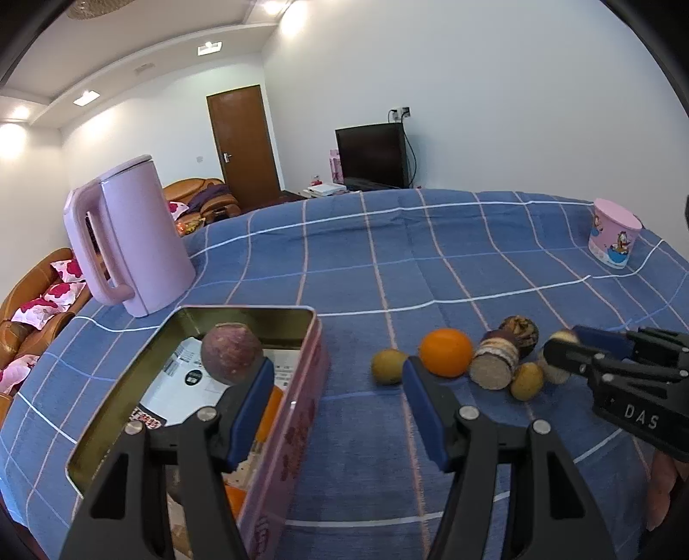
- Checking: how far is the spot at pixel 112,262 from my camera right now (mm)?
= 250
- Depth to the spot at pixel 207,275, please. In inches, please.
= 14.7
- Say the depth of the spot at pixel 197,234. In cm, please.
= 41.0
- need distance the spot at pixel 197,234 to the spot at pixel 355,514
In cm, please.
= 45.6
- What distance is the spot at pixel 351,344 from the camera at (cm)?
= 21.6
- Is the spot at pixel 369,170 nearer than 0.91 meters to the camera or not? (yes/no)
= no
